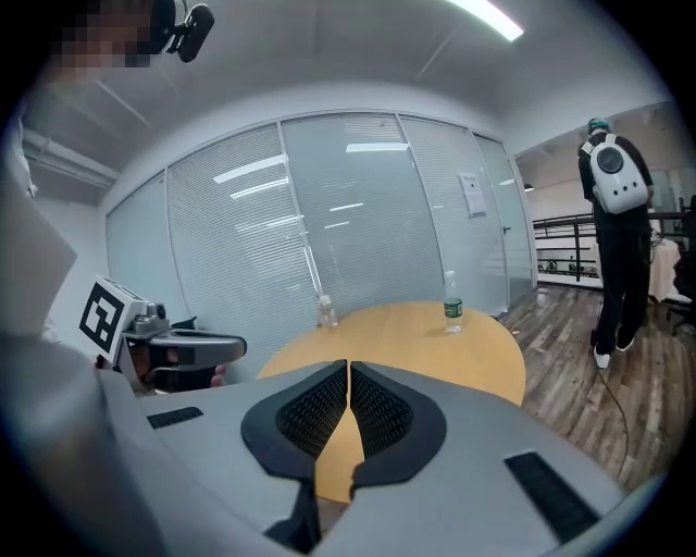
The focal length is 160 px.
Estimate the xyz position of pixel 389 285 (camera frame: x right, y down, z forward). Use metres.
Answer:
(0.311, 0.057, 1.252)

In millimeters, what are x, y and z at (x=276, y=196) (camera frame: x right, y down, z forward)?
(-516, -580, 1037)

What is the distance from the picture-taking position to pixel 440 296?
1.366 metres

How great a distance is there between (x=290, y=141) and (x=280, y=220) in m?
0.652

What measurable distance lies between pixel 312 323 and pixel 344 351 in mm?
570

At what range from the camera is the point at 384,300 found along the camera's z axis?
1.252 metres

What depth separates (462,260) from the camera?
4.581ft

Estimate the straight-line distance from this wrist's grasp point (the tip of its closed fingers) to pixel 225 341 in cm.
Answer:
12.4

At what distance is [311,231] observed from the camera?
3.625ft

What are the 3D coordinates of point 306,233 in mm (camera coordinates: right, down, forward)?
(-303, -313, 1099)

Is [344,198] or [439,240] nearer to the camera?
[344,198]

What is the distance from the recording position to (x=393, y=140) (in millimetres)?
1176

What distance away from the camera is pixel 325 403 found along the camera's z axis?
78mm

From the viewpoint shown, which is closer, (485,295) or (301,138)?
(301,138)

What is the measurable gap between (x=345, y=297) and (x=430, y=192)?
3.858 ft

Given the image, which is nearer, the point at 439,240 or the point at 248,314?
the point at 248,314

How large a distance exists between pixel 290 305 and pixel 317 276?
0.896 feet

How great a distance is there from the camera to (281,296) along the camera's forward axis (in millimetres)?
1095

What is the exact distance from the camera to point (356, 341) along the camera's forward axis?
698mm

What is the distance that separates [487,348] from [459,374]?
0.143 m

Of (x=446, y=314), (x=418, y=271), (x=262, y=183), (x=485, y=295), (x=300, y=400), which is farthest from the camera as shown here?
(x=485, y=295)

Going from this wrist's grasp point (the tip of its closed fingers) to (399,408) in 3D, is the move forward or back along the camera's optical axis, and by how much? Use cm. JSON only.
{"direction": "back", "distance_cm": 4.6}

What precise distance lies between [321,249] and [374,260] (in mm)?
400

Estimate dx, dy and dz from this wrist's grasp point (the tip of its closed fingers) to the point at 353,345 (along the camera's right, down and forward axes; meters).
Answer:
(0.025, 0.231, 0.559)

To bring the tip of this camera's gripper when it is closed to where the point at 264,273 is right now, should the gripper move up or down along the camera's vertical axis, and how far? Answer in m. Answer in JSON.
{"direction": "up", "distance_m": 0.086}

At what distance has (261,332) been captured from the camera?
108.1 cm

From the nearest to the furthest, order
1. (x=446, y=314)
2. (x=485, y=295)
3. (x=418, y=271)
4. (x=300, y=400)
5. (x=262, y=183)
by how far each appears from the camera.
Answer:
(x=300, y=400)
(x=446, y=314)
(x=262, y=183)
(x=418, y=271)
(x=485, y=295)
